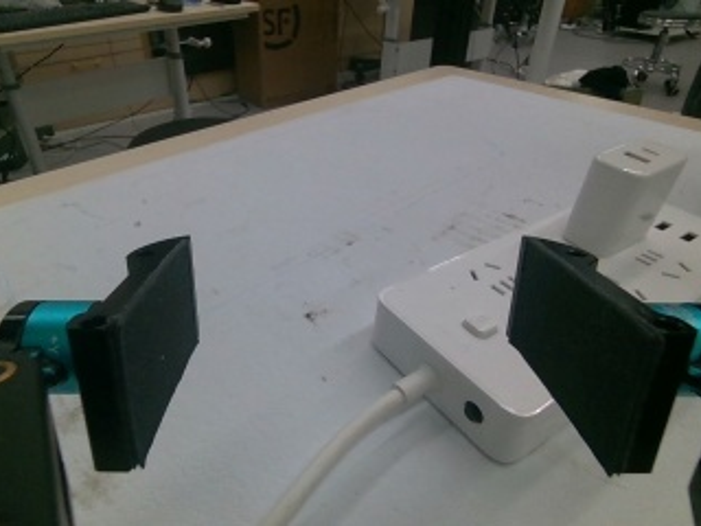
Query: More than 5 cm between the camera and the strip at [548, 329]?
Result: yes
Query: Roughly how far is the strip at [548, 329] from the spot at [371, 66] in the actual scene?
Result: 325 cm
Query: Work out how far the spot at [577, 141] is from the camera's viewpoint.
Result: 49 cm
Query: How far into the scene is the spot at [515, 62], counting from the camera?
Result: 306 cm
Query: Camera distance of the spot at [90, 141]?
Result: 214 cm
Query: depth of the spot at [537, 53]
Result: 221 cm
